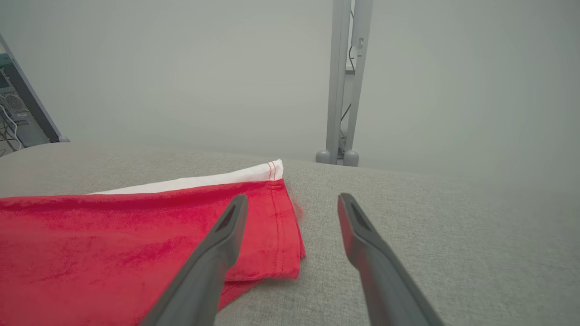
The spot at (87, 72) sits 63.5 cm from the camera.
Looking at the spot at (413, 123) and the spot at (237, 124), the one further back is the spot at (237, 124).
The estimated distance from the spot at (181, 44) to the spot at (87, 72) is 34.5 cm.
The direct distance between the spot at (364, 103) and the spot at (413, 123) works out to 12.6 cm.
